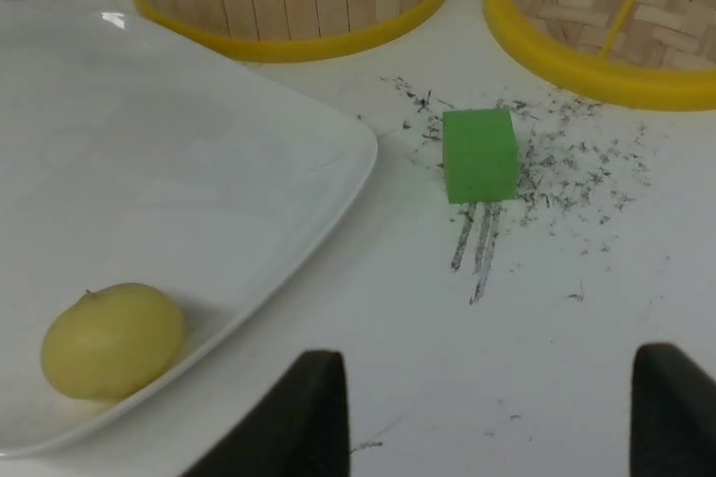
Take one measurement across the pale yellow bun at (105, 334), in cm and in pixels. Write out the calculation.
True span ≈ 4.2 cm
Edges: (78, 302), (148, 385)
Span in pixels = √((148 - 78)² + (385 - 302)²) = 109 px
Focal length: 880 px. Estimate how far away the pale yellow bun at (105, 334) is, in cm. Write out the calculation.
Depth = focal length · true span / span in pixels = 880 · 4.2 / 109 = 33.9 cm
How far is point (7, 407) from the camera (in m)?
0.36
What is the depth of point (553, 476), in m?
0.35
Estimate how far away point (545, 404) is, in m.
0.37
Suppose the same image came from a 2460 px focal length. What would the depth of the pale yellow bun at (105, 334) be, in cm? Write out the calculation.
Depth = focal length · true span / span in pixels = 2460 · 4.2 / 109 = 94.8 cm
